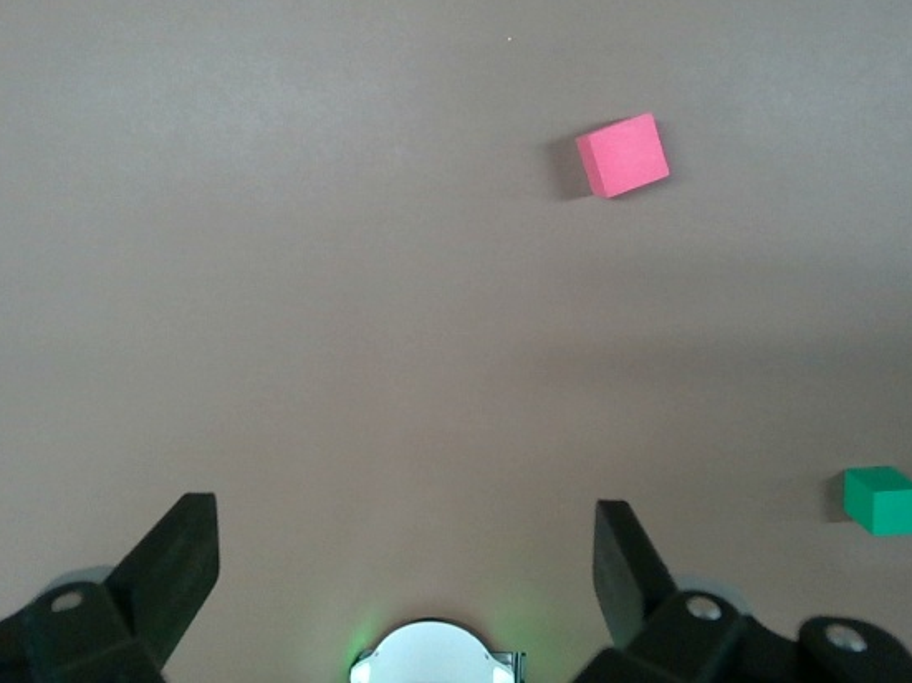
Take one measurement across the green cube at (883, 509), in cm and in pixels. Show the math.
True size ~ 7.1 cm
Opposite edges: (883, 467), (883, 534)
Size in pixels = 534 - 467 = 67 px
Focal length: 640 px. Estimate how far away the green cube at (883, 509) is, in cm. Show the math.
Distance = focal length * true size / size in pixels = 640 * 7.1 / 67 = 67.8 cm
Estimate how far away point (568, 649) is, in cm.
73.9
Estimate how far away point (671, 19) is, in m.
0.603
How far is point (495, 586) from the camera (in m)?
0.725
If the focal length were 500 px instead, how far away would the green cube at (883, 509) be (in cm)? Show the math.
Distance = focal length * true size / size in pixels = 500 * 7.1 / 67 = 53.0 cm
